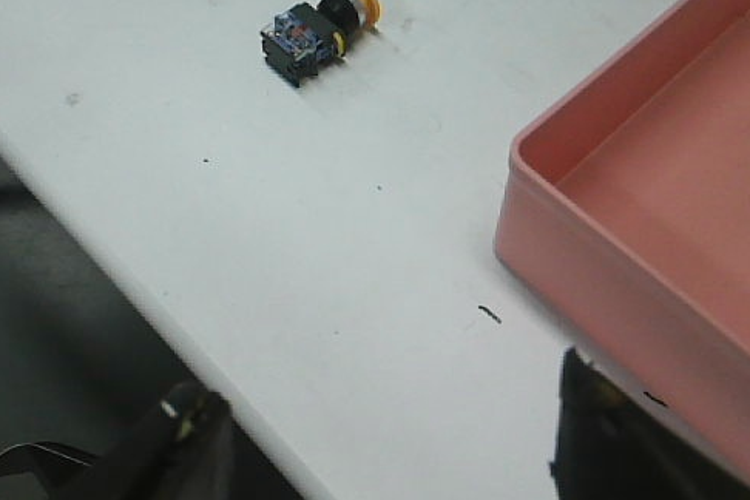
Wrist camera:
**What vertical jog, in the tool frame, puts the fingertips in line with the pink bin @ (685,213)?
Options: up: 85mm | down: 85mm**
down: 85mm

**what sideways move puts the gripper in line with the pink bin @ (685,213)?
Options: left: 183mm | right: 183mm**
right: 183mm

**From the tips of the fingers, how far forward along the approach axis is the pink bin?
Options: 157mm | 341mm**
341mm

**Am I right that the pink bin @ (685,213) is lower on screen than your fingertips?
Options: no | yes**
no

